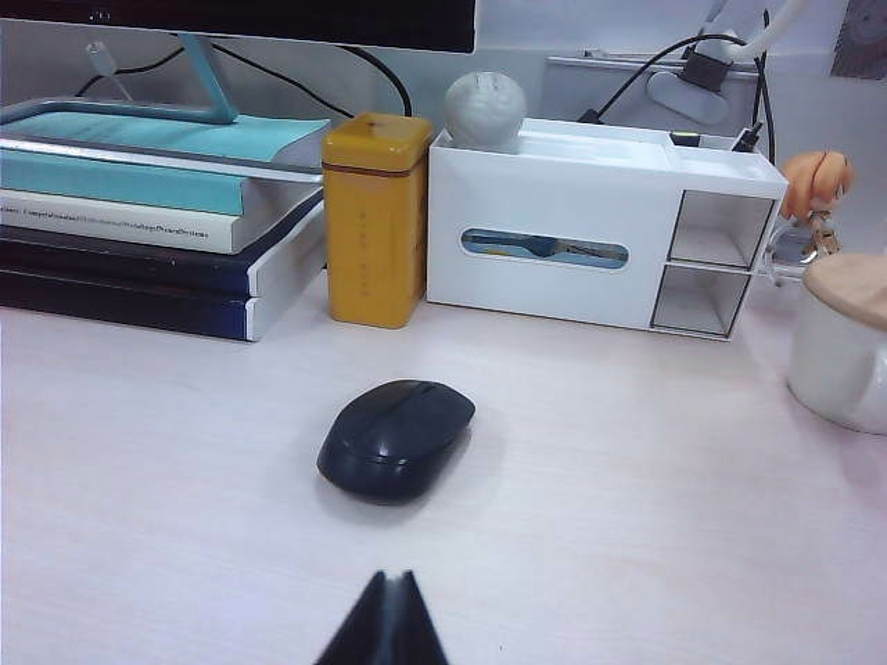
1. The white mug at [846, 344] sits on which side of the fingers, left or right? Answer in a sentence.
From the hand's current position, the white mug at [846, 344] is to the right.
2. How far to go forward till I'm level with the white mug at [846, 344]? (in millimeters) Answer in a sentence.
The forward distance from the fingertips along the approach axis to the white mug at [846, 344] is 242 millimeters.
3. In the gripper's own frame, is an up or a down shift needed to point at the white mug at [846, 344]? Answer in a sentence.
To aim directly at the white mug at [846, 344], the end effector must shift, in its own frame, down.
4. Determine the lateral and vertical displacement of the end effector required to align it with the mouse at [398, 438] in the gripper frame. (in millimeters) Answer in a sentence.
To center the mouse at [398, 438] on the tool axis, the gripper moves 21 millimeters left and 124 millimeters down.
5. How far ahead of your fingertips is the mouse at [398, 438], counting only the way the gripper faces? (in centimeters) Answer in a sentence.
Only counting the approach direction, the mouse at [398, 438] is forward of the fingertip plane by 17.2 centimeters.
